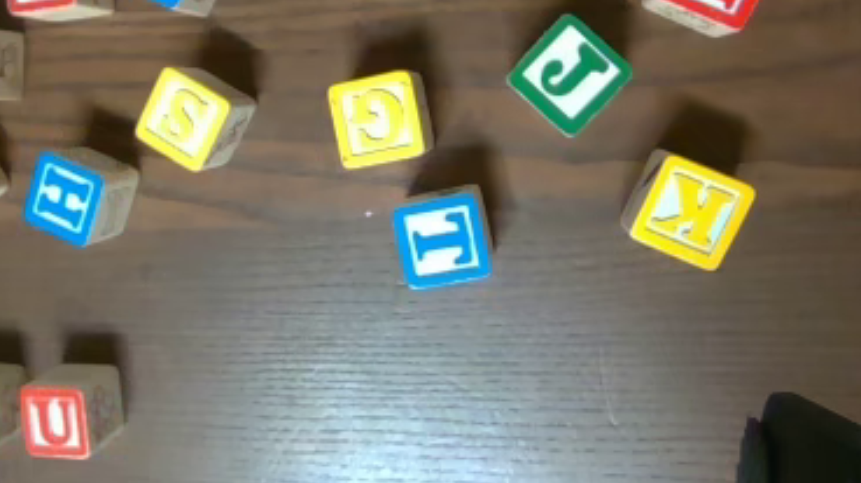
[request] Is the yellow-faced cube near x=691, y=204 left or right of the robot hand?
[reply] Right.
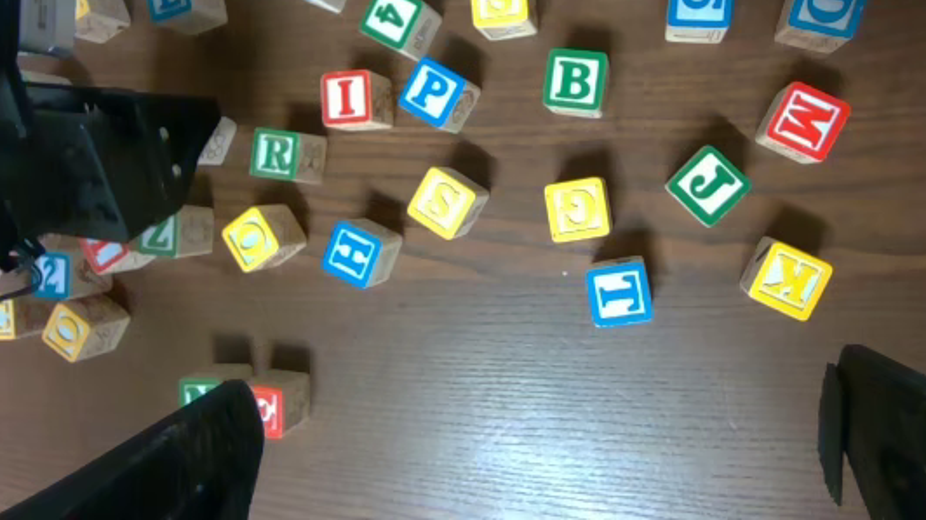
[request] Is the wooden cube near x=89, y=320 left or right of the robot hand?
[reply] Left.
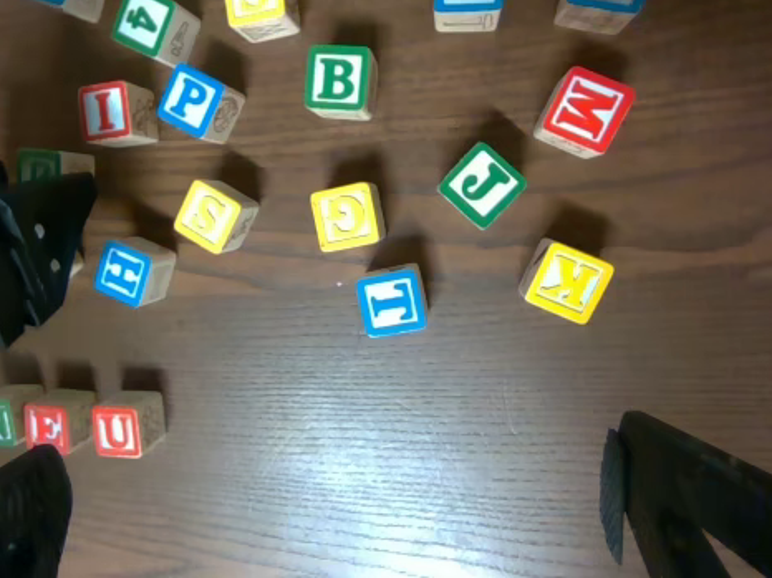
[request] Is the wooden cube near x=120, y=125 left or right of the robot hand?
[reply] Left.
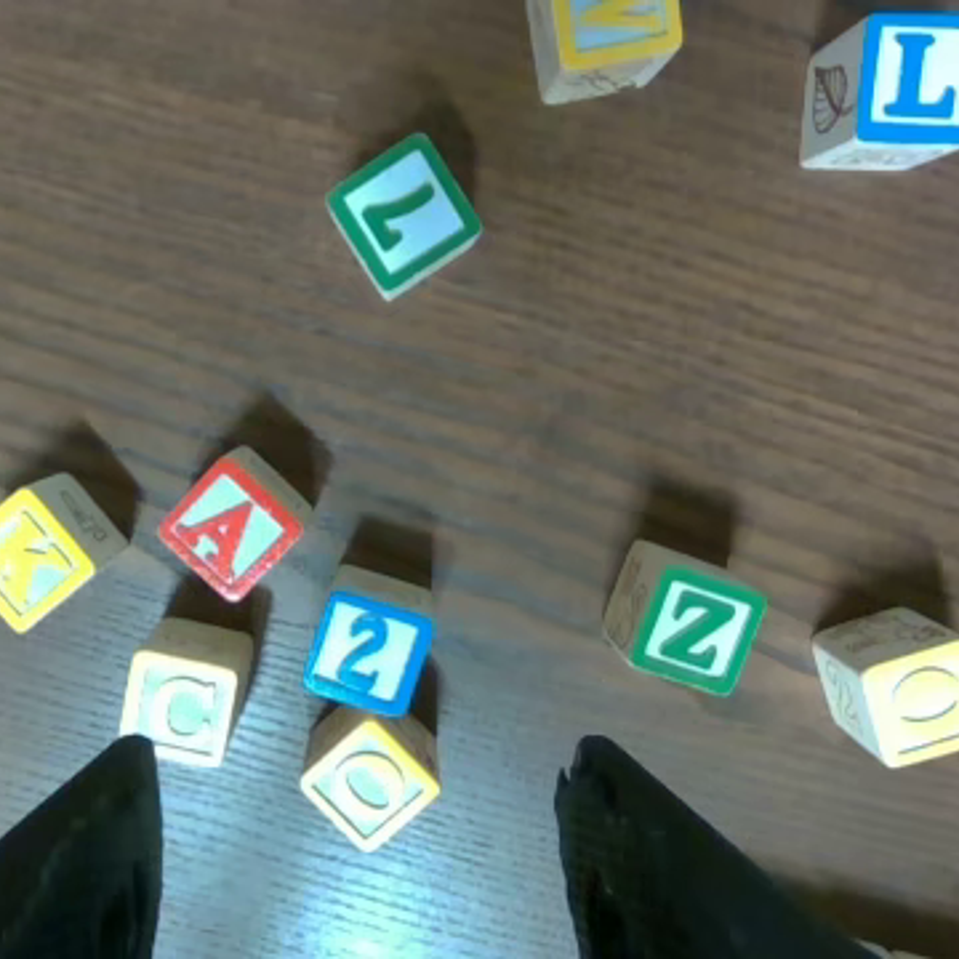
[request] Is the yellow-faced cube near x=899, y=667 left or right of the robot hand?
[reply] Right.
